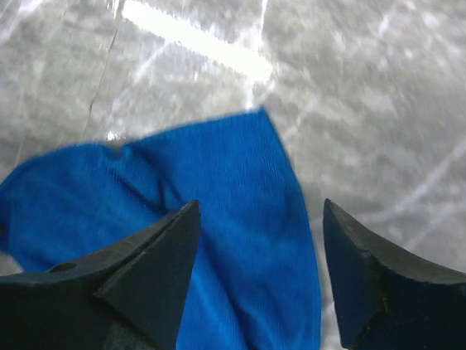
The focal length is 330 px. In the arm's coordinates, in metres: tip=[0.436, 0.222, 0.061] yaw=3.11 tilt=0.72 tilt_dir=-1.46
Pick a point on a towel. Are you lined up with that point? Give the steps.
Towel: at (76, 198)
Spot straight below the gripper: (271, 188)
Gap right in the image ≈ -0.123 m
Gap up in the image ≈ -0.009 m
Image right, in the arm's axes = (cos(yaw), sin(yaw)) = (cos(3.11), sin(3.11)) = (-1.000, 0.032)
Image up, in the arm's axes = (-sin(yaw), cos(yaw)) = (-0.032, -1.000)
Move = gap right × image right + gap up × image up = -0.123 × (-1.000, 0.032) + (-0.009) × (-0.032, -1.000) = (0.123, 0.005) m
Target = tip + move = (0.436, 0.222) + (0.123, 0.005) = (0.559, 0.227) m
Distance to move = √(0.123² + 0.005²) = 0.123 m
Lined up (within 0.02 m)? 0.123 ≥ 0.02, so no
